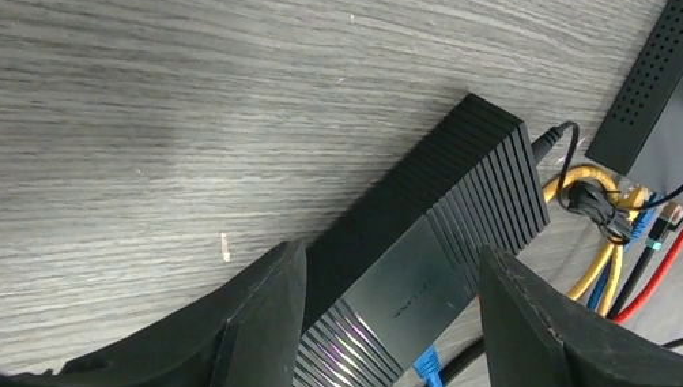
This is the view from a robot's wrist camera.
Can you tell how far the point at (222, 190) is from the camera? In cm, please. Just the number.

17.7

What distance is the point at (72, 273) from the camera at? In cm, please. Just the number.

16.3

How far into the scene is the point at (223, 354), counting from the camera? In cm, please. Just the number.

8.2

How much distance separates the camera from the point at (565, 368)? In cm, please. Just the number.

6.9

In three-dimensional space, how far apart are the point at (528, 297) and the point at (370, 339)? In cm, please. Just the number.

11.9

